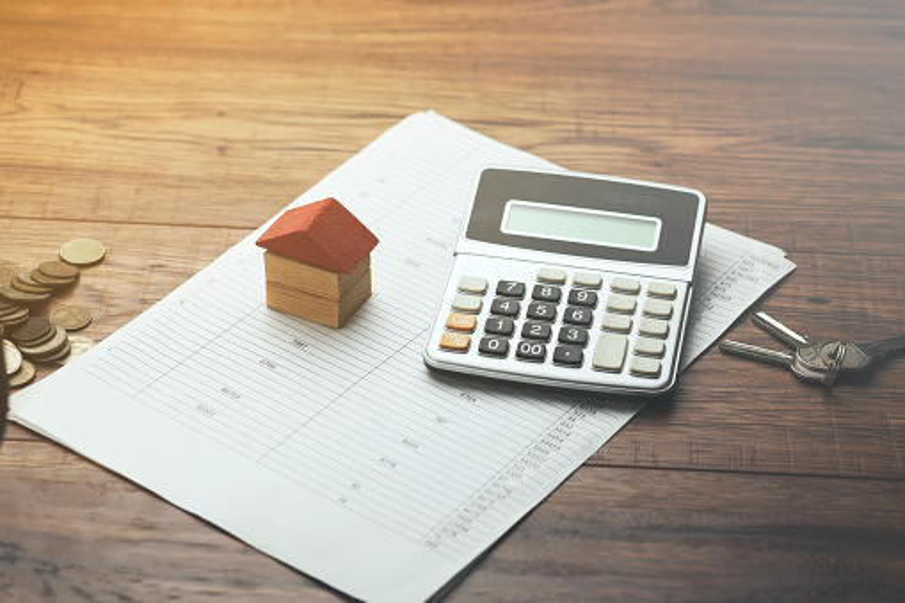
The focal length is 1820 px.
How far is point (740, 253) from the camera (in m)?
0.818
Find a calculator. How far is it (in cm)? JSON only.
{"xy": [569, 281], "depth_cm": 76.7}
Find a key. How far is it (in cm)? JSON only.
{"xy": [777, 360], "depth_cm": 75.9}
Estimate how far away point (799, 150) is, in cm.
89.1
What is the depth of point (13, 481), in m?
0.694
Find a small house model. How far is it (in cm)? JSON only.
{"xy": [319, 262], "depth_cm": 74.5}
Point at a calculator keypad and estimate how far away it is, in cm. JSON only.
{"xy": [564, 324], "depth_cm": 75.0}
